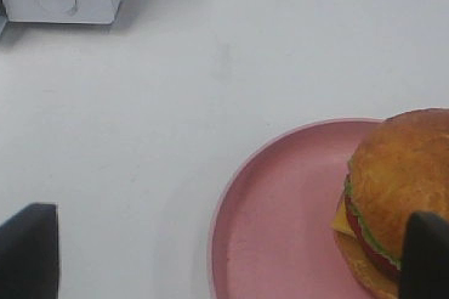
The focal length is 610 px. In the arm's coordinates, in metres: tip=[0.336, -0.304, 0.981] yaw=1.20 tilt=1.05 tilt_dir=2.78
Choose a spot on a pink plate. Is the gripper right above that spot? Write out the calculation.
Pink plate: pixel (273, 274)
Going straight down, the gripper lands: below the image
Error right in the image ~ 0.027 m
Error up in the image ~ 0.099 m
Image right, in the arm's axes = (cos(yaw), sin(yaw)) = (cos(1.20), sin(1.20)) = (0.362, 0.932)
Image up, in the arm's axes = (-sin(yaw), cos(yaw)) = (-0.932, 0.362)
Move = error right * image right + error up * image up = 0.027 * (0.362, 0.932) + 0.099 * (-0.932, 0.362) = (-0.082, 0.061) m
New position = tip + move = (0.336, -0.304) + (-0.082, 0.061) = (0.254, -0.243) m
Length of the move = sqrt((-0.082)**2 + 0.061**2) = 0.102 m
Lined up (within 0.02 m)? 0.102 >= 0.02, so no
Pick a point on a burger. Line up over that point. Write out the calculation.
Burger: pixel (443, 180)
Going straight down, the gripper lands: below the image
Error right in the image ~ 0.108 m
Error up in the image ~ 0.109 m
Image right, in the arm's axes = (cos(yaw), sin(yaw)) = (cos(1.20), sin(1.20)) = (0.362, 0.932)
Image up, in the arm's axes = (-sin(yaw), cos(yaw)) = (-0.932, 0.362)
Move = error right * image right + error up * image up = 0.108 * (0.362, 0.932) + 0.109 * (-0.932, 0.362) = (-0.062, 0.140) m
New position = tip + move = (0.336, -0.304) + (-0.062, 0.140) = (0.274, -0.164) m
Length of the move = sqrt((-0.062)**2 + 0.140**2) = 0.153 m
Lined up before the move (within 0.02 m)? 0.153 >= 0.02, so no
